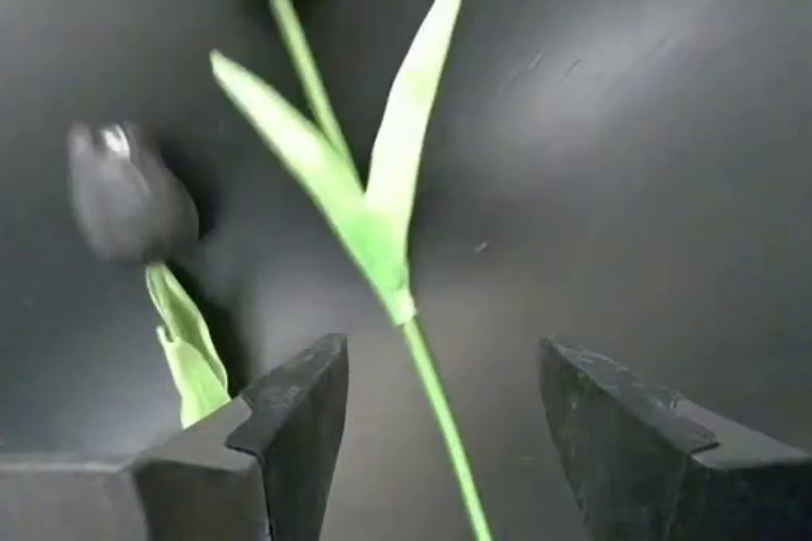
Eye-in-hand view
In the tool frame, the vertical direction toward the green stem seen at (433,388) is down.
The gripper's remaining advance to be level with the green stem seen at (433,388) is 0.07m.
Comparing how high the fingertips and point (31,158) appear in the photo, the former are lower.
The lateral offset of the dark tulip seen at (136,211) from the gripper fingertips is 0.10m to the left.
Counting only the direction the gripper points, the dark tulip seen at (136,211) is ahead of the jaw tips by 0.06m.
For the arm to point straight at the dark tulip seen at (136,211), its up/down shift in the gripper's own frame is 0.02m up.
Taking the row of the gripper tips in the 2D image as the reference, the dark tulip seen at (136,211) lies above it.
